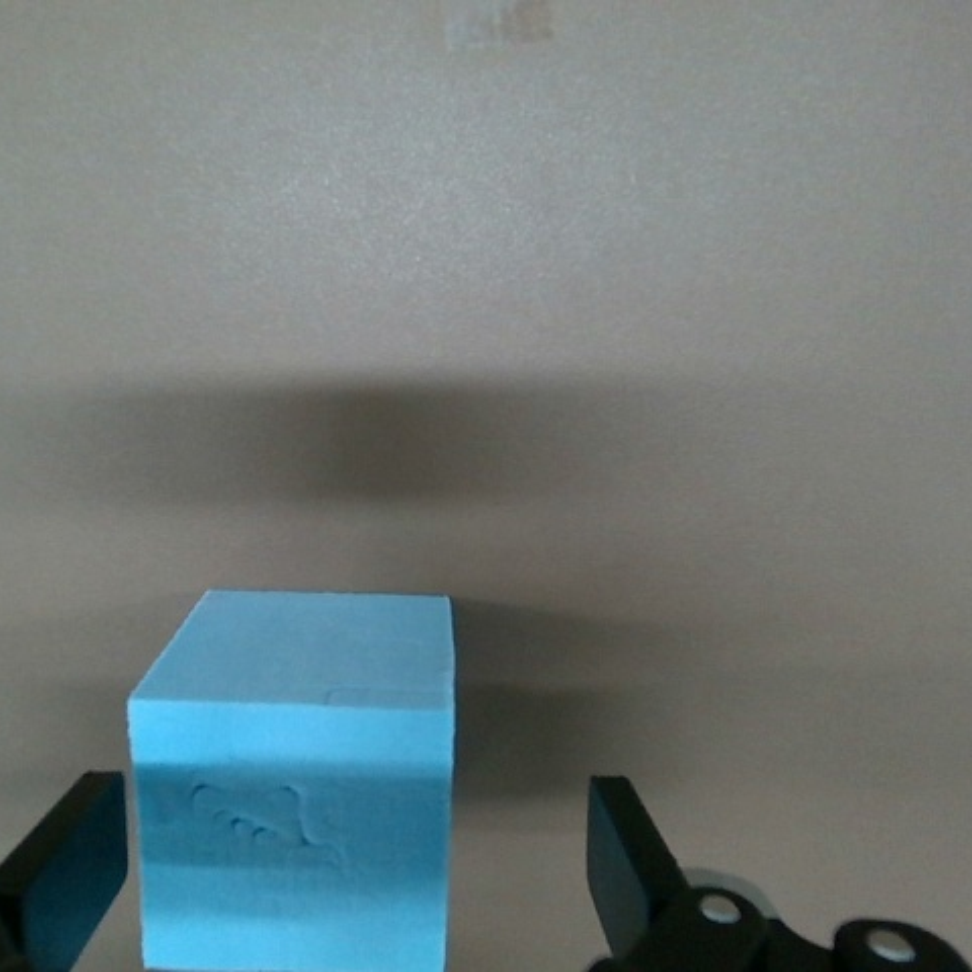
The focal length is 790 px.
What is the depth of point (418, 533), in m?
0.19
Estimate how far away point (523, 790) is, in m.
0.21
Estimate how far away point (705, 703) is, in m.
0.20
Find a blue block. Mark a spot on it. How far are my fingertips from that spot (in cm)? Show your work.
Where the fingertips would meet: at (360, 791), depth ≈ 16.4 cm
Blue block: at (292, 713), depth ≈ 13.8 cm
Ahead = object depth - fingertip depth = 13.8 - 16.4 = -2.6 cm
Right of the fingertips ≈ -1.0 cm
Down from the fingertips ≈ -2.4 cm
Straight-line distance = √(ahead² + right² + down²) = √((-2.6)² + (-1.0)² + (-2.4)²) = 3.7 cm
